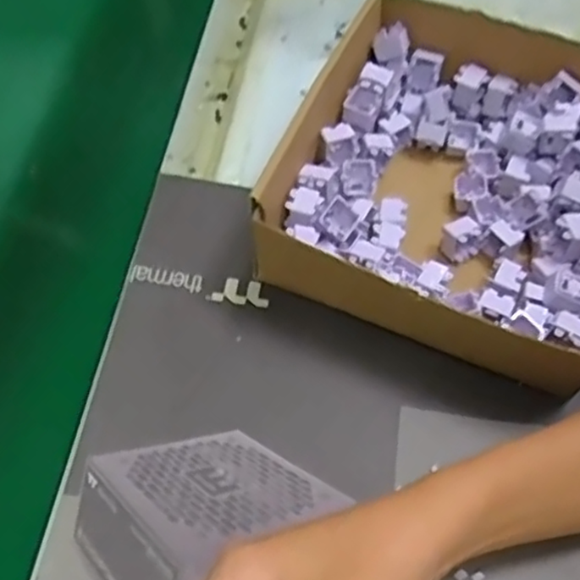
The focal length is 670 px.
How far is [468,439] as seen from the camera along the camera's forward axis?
13.96 inches

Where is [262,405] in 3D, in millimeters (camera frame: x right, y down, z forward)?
(-17, 68, 387)

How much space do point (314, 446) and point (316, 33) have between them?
33.0 cm

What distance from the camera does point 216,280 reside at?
0.418 m

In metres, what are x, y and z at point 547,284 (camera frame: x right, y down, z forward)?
(0.148, -0.001, 0.390)

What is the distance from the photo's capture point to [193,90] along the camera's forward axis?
0.526 m

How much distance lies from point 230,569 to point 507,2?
523 millimetres

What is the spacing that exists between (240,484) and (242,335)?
0.304ft

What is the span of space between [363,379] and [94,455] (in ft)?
0.513

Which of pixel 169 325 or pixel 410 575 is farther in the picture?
pixel 169 325

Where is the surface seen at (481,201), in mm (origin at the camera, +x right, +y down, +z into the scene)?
(120, -52, 436)

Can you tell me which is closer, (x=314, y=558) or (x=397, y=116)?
(x=314, y=558)

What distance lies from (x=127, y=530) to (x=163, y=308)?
13.7cm

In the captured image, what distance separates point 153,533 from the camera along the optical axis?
32.3 centimetres

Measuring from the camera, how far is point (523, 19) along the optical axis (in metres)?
0.585

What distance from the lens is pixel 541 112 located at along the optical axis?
17.85 inches

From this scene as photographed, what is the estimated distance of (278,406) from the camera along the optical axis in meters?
0.388

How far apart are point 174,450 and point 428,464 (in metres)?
0.137

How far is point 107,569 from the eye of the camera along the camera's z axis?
312mm

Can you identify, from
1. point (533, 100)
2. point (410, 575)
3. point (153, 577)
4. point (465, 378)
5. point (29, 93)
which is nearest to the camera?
point (410, 575)

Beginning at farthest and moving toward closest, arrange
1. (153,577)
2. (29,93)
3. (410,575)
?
(29,93) > (153,577) > (410,575)

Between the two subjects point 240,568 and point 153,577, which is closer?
point 240,568

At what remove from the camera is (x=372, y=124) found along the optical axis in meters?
0.466
